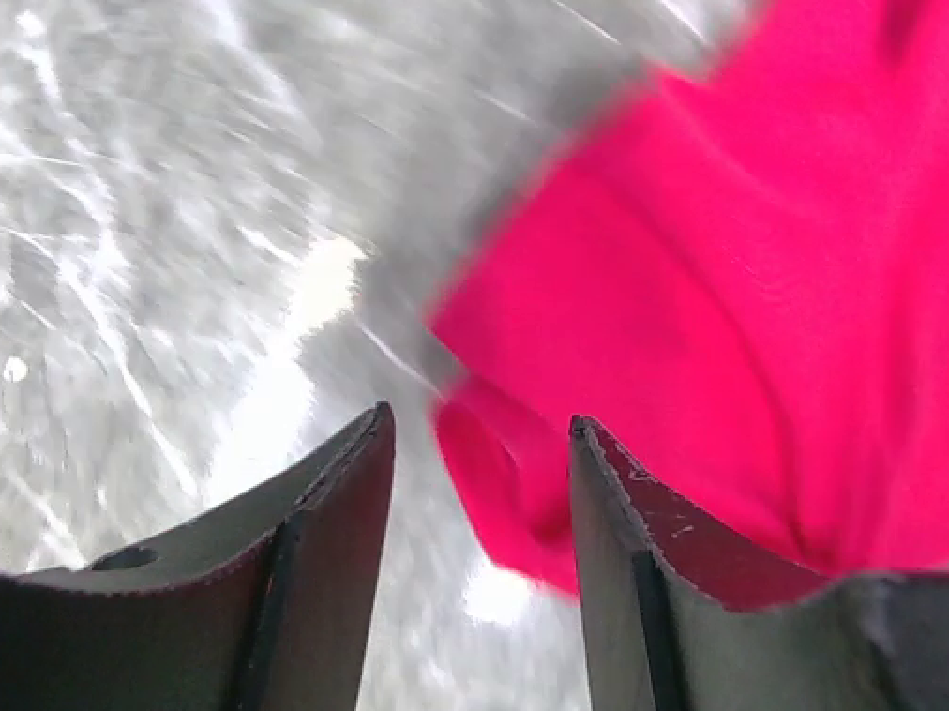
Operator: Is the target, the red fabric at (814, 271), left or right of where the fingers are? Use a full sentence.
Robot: The side of the gripper that the red fabric at (814, 271) is on is the right.
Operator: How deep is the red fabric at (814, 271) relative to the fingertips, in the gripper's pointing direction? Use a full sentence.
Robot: The remaining forward travel before the fingers are even with the red fabric at (814, 271) is 3.2 inches.
